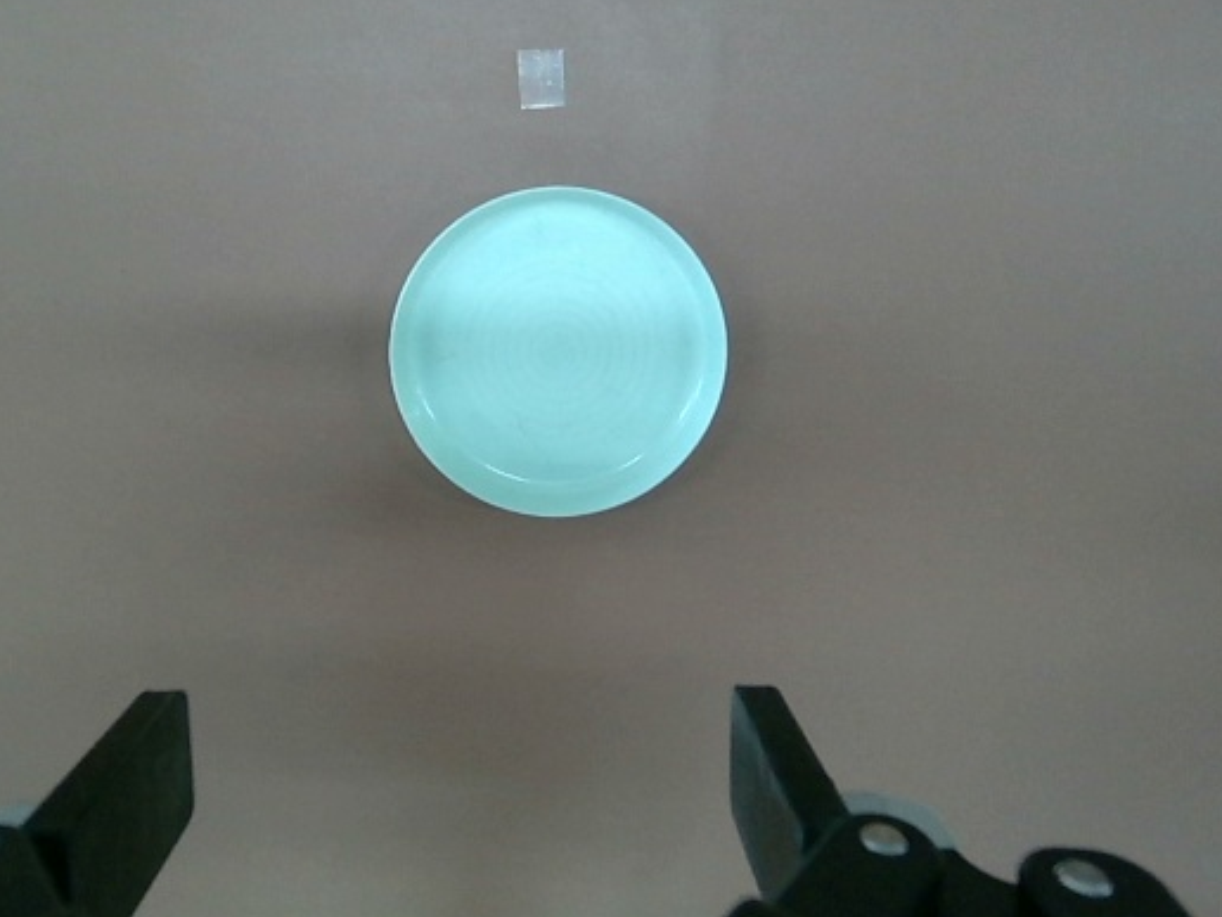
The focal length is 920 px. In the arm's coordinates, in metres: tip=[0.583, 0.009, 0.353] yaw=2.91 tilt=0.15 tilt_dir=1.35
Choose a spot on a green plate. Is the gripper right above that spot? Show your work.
Green plate: pixel (560, 354)
Spot straight below the gripper: (498, 319)
Offset right in the image ≈ 0.035 m
Offset up in the image ≈ -0.021 m
Image right, in the arm's axes = (cos(yaw), sin(yaw)) = (cos(2.91), sin(2.91)) = (-0.973, 0.230)
Image up, in the arm's axes = (-sin(yaw), cos(yaw)) = (-0.230, -0.973)
Move = offset right × image right + offset up × image up = 0.035 × (-0.973, 0.230) + (-0.021) × (-0.230, -0.973) = (-0.029, 0.028) m
Target = tip + move = (0.583, 0.009) + (-0.029, 0.028) = (0.554, 0.037) m
Distance to move = √((-0.029)² + 0.028²) = 0.040 m
Lined up (within 0.02 m)? 0.040 ≥ 0.02, so no
